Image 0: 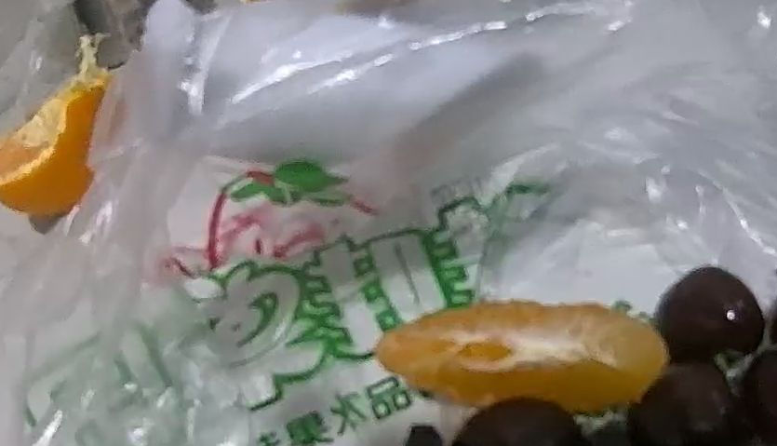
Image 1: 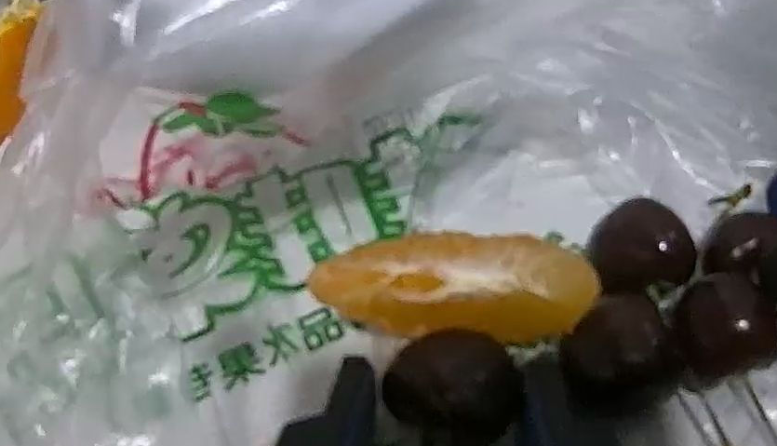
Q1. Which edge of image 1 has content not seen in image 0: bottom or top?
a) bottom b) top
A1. a)

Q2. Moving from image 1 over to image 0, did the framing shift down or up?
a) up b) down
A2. a)

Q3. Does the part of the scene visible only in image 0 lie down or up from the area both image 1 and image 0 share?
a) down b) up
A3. b)

